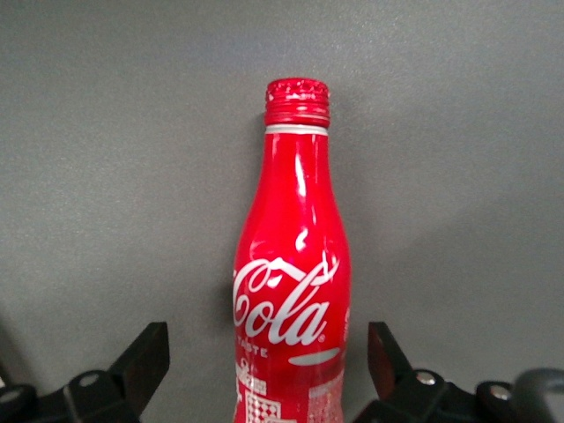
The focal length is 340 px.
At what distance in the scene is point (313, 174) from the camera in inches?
5.33

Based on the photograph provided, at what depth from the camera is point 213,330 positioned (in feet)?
0.587

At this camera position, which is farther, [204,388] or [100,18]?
[204,388]

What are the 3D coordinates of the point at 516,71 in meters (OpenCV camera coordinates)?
(0.119, -0.072, 0.173)

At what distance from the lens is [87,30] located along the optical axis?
0.162m

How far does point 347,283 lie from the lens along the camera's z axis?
14.0cm

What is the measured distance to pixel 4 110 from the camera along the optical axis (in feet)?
0.538

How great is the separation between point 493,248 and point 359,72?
4.62 inches

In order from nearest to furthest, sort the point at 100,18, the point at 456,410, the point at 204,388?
the point at 456,410
the point at 100,18
the point at 204,388

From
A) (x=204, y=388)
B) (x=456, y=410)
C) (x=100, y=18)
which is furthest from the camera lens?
(x=204, y=388)

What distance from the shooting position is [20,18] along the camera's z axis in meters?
0.160

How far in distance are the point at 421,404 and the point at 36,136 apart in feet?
0.644

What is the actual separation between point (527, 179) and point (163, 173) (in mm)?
190

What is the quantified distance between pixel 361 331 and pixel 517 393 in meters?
0.099

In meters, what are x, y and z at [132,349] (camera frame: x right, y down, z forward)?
(-0.053, 0.048, 0.117)

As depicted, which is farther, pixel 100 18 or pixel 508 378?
pixel 508 378

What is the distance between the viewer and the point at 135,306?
0.176 m

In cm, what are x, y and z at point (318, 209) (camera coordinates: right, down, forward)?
(1.3, -0.1, 13.3)

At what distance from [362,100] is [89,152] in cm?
13.9

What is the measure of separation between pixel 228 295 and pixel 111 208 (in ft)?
0.243

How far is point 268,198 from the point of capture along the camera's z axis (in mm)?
137

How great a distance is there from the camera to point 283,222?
5.17 inches

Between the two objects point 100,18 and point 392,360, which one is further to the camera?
point 100,18
